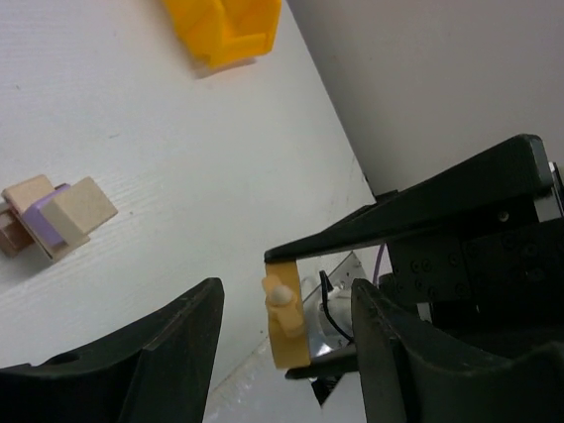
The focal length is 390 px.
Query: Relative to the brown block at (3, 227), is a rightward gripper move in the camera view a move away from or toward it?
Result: away from
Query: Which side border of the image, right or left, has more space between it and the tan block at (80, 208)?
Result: right
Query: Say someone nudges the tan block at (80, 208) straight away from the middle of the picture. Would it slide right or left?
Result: left
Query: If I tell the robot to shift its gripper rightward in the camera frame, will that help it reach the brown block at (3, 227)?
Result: no
